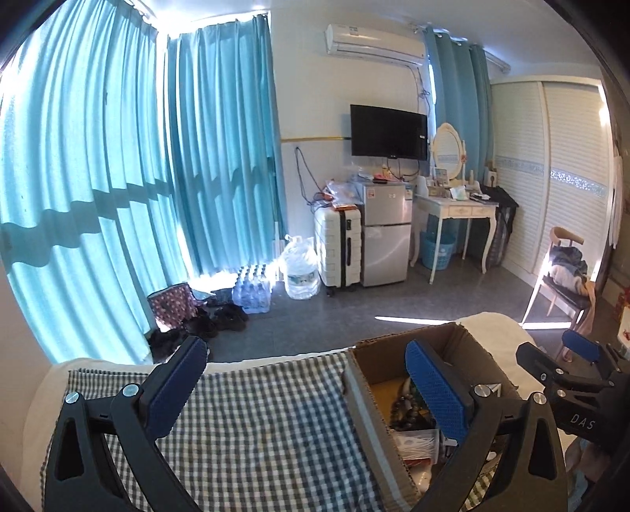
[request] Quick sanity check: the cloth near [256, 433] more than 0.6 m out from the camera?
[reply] no
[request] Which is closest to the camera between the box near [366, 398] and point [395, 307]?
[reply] box near [366, 398]
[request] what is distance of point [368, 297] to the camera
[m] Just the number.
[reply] 1.79
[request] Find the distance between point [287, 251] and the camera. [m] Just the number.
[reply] 1.75
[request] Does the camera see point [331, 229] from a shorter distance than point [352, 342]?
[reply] no
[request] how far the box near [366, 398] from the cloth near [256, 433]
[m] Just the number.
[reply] 0.23
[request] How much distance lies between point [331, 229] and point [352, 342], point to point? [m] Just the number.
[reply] 0.75
